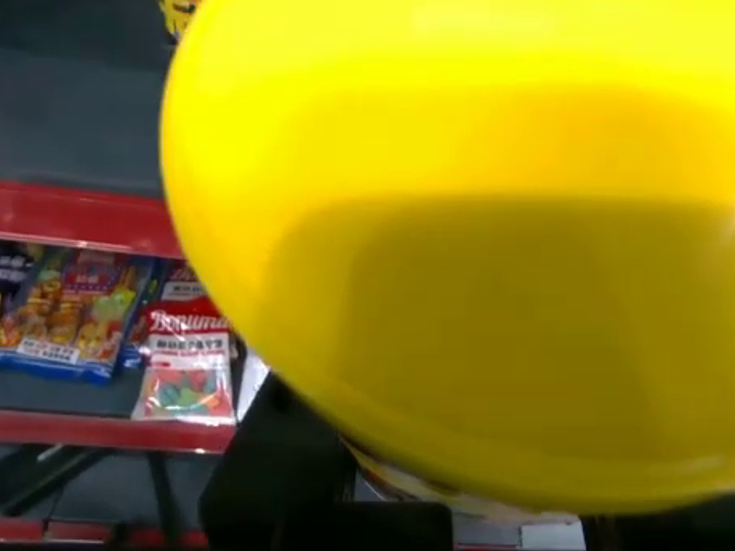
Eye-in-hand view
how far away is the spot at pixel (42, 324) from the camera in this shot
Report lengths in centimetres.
73.0
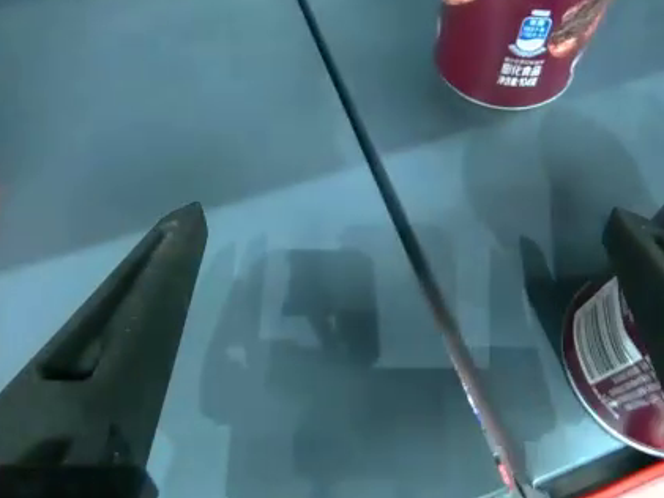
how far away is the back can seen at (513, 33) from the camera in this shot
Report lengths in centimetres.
19.6
